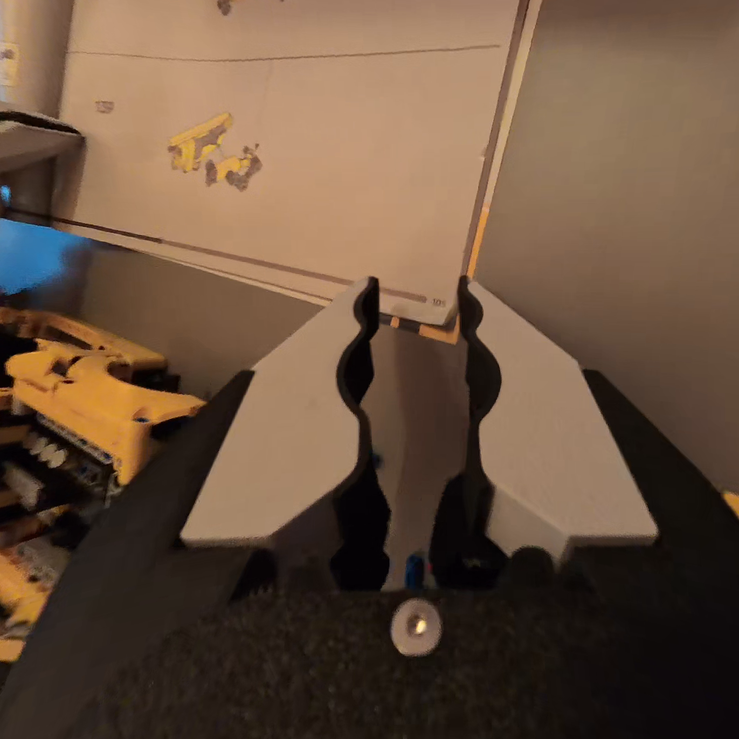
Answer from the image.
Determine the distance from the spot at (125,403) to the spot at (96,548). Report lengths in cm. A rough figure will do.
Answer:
Just about 12 cm.
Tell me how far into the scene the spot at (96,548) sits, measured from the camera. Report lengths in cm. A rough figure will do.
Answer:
The depth is 7 cm.
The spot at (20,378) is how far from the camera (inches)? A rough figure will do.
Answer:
8 in.
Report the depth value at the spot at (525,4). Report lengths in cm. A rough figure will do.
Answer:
13 cm or so.
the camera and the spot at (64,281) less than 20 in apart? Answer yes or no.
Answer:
yes
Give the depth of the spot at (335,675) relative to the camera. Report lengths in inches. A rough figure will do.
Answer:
Its depth is about 2 in.
